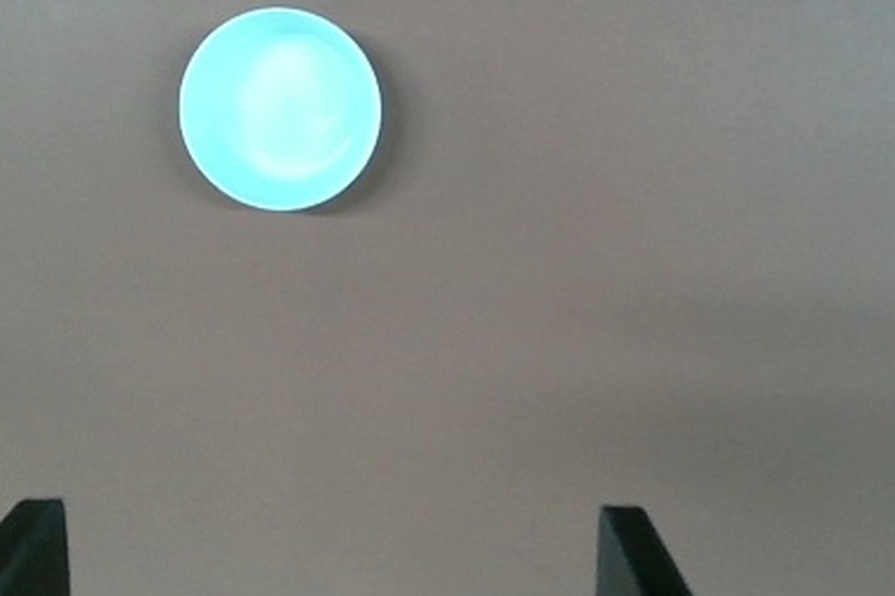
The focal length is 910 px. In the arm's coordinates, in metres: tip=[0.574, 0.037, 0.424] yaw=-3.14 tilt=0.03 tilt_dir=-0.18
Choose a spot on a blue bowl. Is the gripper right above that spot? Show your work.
Blue bowl: pixel (279, 87)
Where the gripper would land: (400, 217)
Gap right in the picture ≈ -0.076 m
Gap up in the picture ≈ 0.085 m
Picture right, in the arm's axes = (cos(yaw), sin(yaw)) = (cos(-3.14), sin(-3.14)) = (-1.000, -0.002)
Picture up, in the arm's axes = (-sin(yaw), cos(yaw)) = (0.002, -1.000)
Move = gap right × picture right + gap up × picture up = -0.076 × (-1.000, -0.002) + 0.085 × (0.002, -1.000) = (0.076, -0.085) m
Goal = tip + move = (0.574, 0.037) + (0.076, -0.085) = (0.650, -0.048) m
Length of the move = √(0.076² + (-0.085)²) = 0.114 m
Lined up (within 0.02 m)? 0.114 ≥ 0.02, so no
